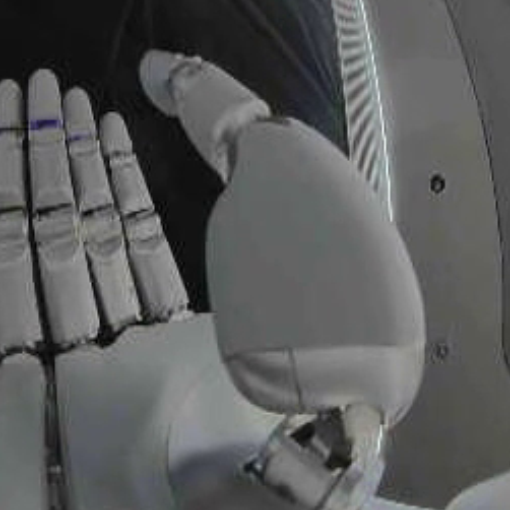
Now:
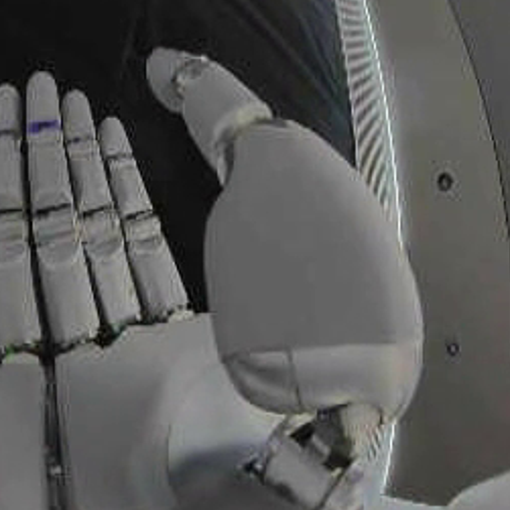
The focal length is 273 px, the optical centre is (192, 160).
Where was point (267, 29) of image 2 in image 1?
[263, 25]
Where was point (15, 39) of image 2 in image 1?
[8, 25]
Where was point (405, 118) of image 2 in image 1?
[400, 120]
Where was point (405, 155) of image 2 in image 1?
[399, 156]
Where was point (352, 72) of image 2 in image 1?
[347, 71]
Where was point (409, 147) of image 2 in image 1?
[403, 148]
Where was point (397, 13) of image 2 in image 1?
[394, 14]
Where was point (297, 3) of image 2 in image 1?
[294, 0]
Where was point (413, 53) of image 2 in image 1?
[409, 55]
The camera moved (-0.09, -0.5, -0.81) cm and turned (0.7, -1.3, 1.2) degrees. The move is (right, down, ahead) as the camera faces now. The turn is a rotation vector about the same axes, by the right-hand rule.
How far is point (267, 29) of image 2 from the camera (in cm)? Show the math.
In image 1: (263, 25)
Lens distortion: too large to triangulate
Depth ≈ 107.7 cm
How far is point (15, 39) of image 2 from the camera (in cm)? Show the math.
In image 1: (8, 25)
Lens distortion: too large to triangulate
Depth ≈ 48.0 cm
